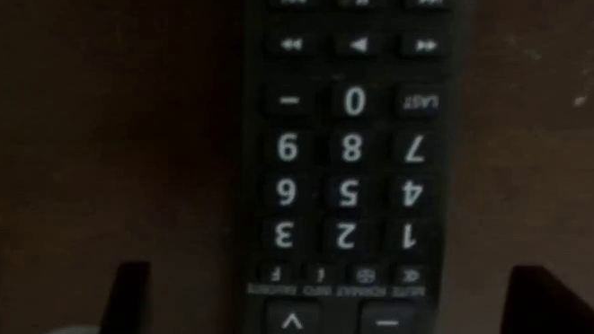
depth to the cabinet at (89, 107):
189 mm.
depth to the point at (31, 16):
180 mm.
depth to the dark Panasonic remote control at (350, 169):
159 mm.
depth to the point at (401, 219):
161 mm.
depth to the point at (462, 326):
223 mm.
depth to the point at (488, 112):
204 mm.
